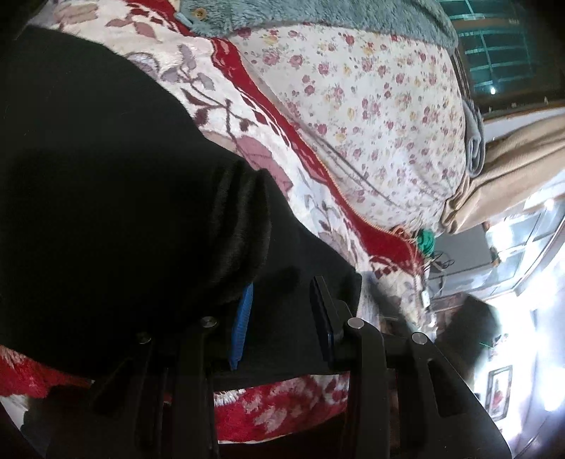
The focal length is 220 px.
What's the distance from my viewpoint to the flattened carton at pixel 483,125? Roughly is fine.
not in view
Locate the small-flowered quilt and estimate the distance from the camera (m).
371,106, 0.43 meters
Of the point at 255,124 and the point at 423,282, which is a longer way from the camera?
the point at 423,282
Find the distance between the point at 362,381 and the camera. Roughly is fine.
0.05 meters
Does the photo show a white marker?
no
